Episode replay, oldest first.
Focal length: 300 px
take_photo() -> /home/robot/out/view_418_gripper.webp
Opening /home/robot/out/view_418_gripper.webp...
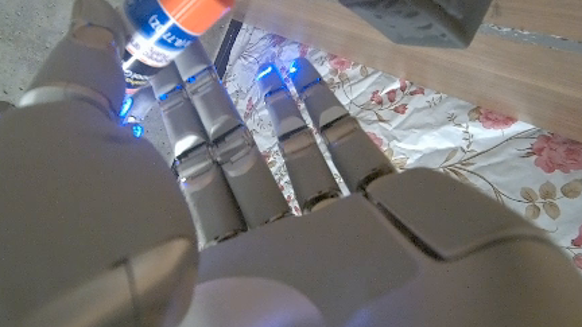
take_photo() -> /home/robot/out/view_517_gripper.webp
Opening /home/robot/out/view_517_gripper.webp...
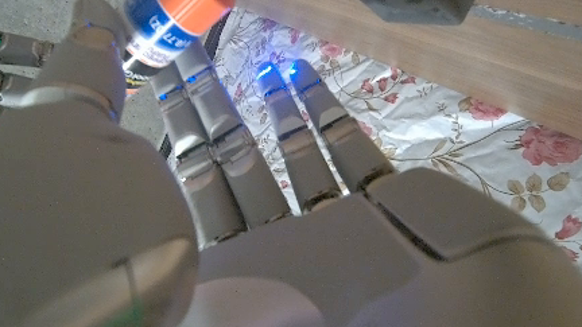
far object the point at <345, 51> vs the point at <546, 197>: The point at <345, 51>
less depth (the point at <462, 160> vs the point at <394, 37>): The point at <394, 37>
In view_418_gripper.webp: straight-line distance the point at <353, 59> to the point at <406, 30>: 0.426 metres
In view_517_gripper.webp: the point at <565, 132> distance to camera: 0.403 metres
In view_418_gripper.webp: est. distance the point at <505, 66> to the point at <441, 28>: 0.199 metres
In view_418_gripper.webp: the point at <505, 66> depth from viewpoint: 0.302 metres
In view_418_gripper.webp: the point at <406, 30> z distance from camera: 0.174 metres
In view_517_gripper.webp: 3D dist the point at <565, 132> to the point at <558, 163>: 0.036 metres
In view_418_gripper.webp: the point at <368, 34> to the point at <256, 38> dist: 0.460 metres
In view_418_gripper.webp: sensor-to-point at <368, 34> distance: 0.401 metres
